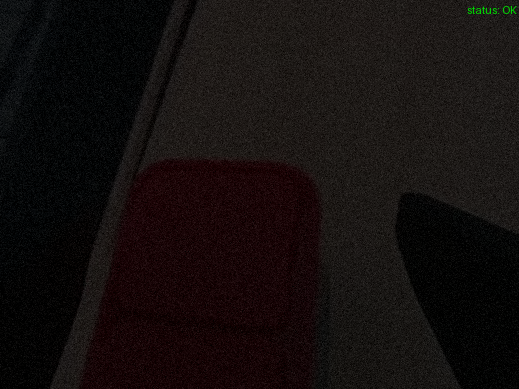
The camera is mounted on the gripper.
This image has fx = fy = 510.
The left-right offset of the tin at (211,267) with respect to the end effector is 0.9 centimeters left.
